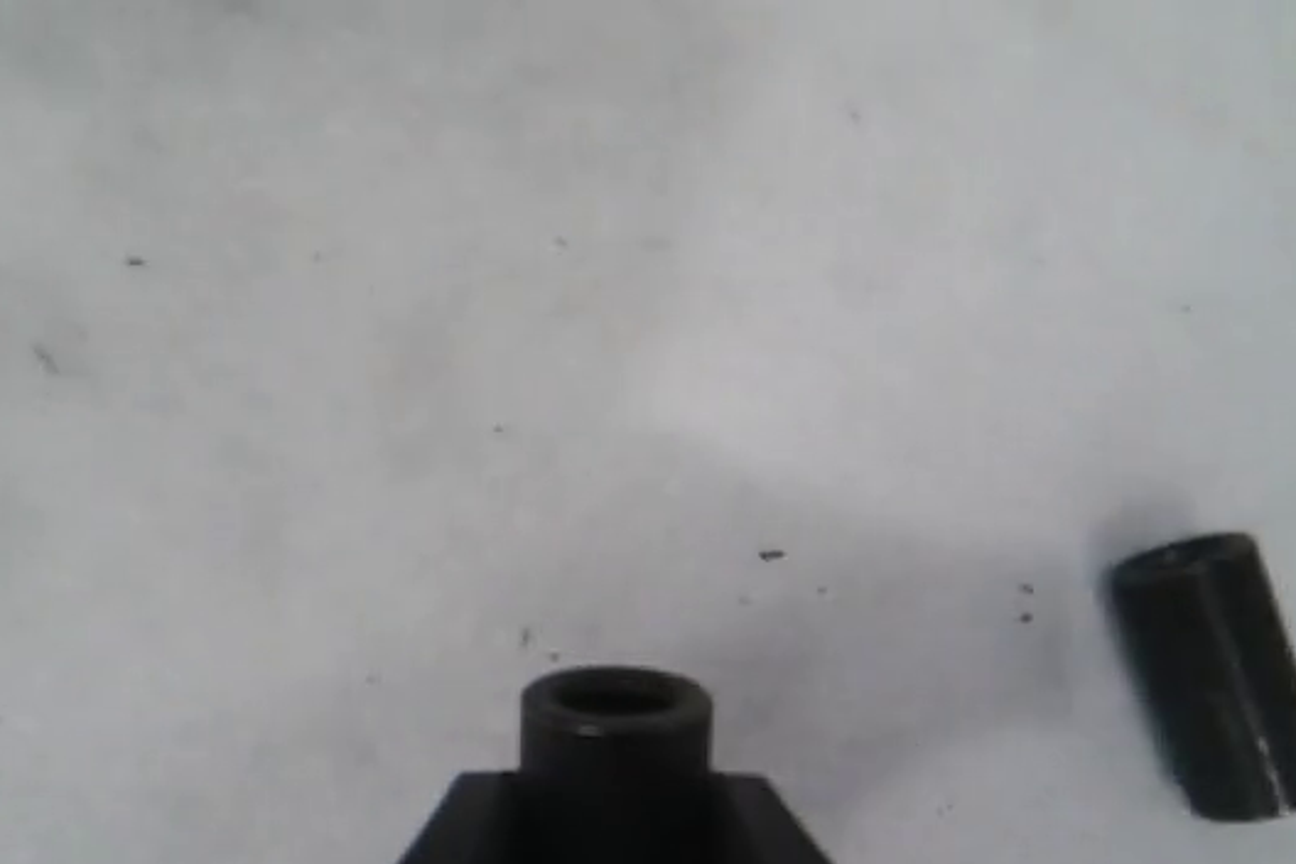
[INFO] closer one (the loose sleeve at (1221, 678), the held sleeve at (617, 737)): The held sleeve
[INFO] the loose sleeve at (1221, 678) max extent: 4.0 centimetres
[INFO] 3D dist the loose sleeve at (1221, 678) to the held sleeve at (617, 737): 10.4 centimetres
